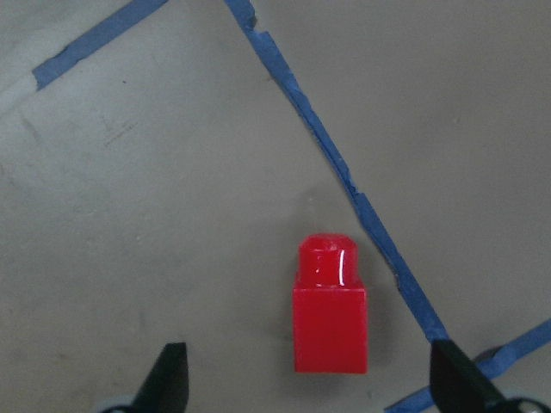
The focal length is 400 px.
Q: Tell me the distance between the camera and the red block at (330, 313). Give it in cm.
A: 16.8 centimeters
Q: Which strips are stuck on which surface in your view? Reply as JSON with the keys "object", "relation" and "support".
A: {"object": "blue tape strips", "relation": "on", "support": "grey surface"}
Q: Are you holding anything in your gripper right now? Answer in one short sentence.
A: No, the gripper is open and isn't holding anything.
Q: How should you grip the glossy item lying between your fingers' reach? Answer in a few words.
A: Gently, across its narrow sides.
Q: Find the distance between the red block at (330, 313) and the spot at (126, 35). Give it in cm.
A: 16.1 centimeters
